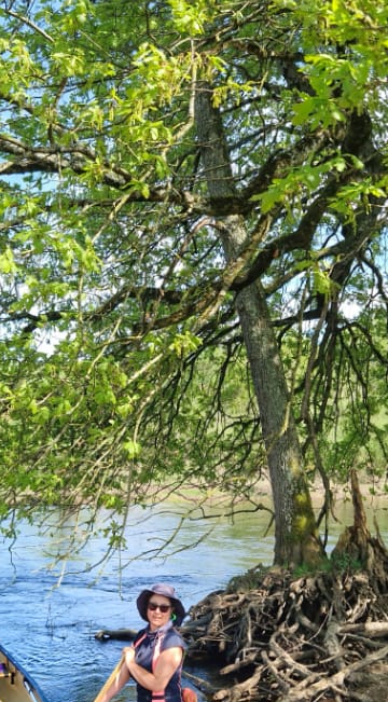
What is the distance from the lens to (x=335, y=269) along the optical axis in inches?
388

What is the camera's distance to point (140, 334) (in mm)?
7740

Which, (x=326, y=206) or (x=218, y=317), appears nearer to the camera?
(x=326, y=206)

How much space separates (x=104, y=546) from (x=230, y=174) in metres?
15.5

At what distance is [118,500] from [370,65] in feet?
14.9

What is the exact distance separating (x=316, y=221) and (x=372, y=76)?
4199 millimetres

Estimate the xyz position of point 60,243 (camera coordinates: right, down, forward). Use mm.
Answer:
(-815, -640, 5711)

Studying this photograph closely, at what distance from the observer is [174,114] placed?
9.04m

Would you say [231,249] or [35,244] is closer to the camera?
[35,244]

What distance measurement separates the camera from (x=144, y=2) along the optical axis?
9.68 meters

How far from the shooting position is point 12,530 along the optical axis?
7856 millimetres

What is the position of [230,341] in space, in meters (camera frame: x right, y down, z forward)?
(0.49, -0.10, 12.22)

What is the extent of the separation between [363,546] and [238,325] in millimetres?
3310

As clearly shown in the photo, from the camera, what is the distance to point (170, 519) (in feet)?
87.3

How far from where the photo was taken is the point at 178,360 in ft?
29.2

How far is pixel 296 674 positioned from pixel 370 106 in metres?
5.70

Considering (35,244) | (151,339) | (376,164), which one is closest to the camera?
(35,244)

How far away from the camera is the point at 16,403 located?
21.8 ft

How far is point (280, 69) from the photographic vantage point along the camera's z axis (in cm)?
1060

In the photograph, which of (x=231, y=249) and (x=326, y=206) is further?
(x=231, y=249)

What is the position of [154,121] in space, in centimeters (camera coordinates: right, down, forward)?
(-28, -163, 683)

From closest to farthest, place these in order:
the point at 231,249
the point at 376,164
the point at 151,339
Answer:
the point at 151,339
the point at 376,164
the point at 231,249

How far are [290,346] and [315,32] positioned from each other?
854 centimetres
